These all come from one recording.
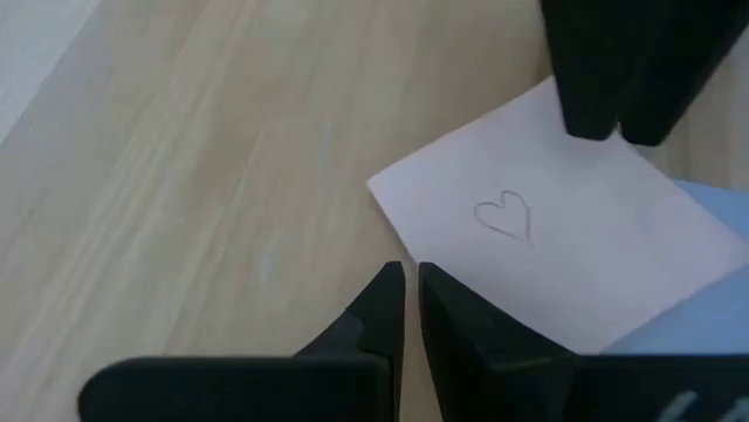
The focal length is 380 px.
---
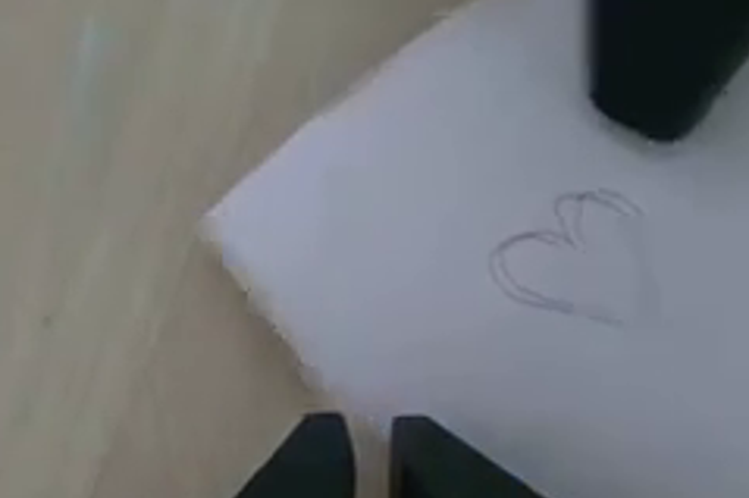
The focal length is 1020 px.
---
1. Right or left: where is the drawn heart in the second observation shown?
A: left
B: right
B
